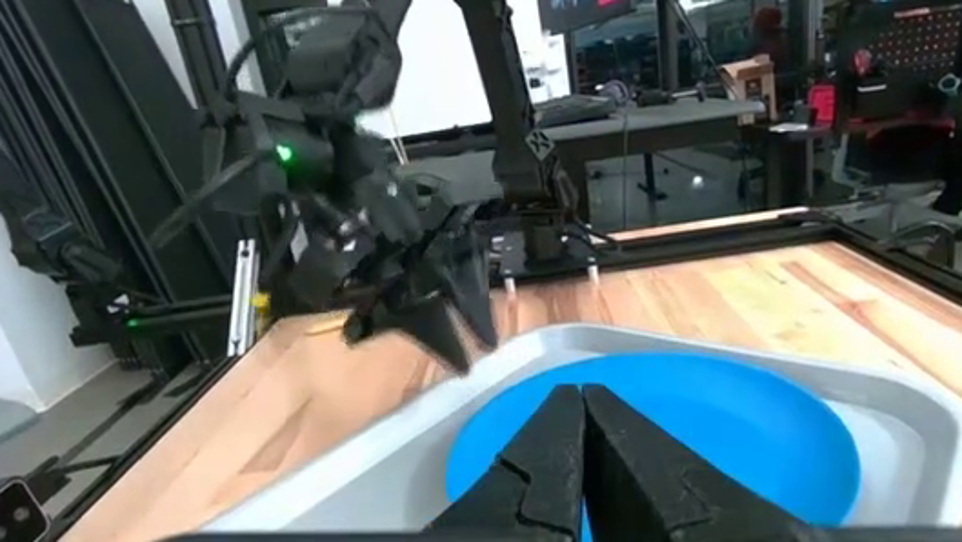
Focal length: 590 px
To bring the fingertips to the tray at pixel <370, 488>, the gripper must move 121mm left, 202mm down and 235mm forward.
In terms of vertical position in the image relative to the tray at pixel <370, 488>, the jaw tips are further up.
